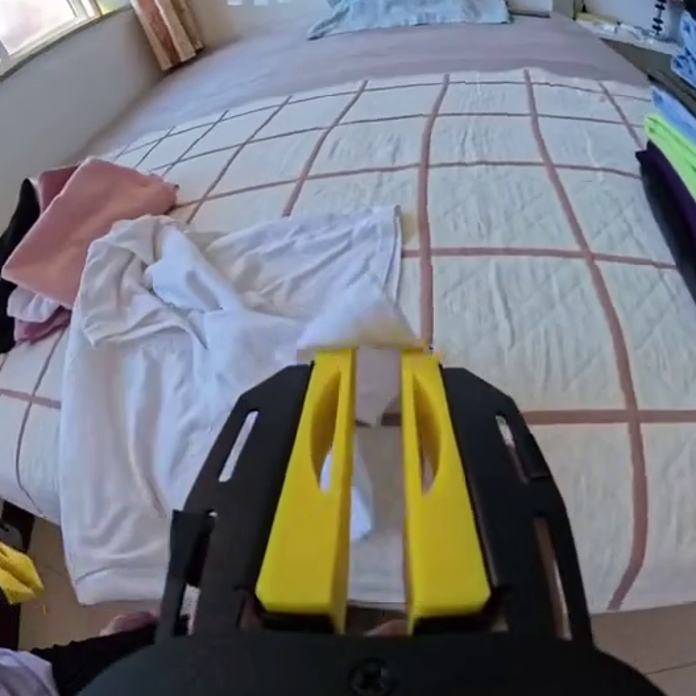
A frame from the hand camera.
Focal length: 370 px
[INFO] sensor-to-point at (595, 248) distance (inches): 12.9
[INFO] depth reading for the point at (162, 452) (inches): 11.9
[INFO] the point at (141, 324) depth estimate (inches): 14.9
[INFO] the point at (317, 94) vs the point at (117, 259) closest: point at (117, 259)
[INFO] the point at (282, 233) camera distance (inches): 16.3
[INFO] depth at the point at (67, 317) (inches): 18.0
